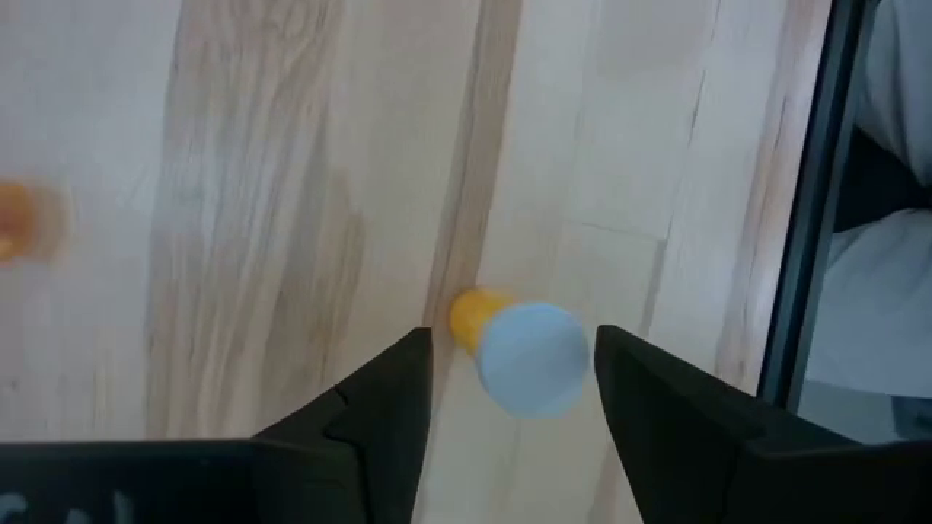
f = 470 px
Looking at the picture, what's the actual width of the white cap in centimeters? 2.6 centimeters, roughly.
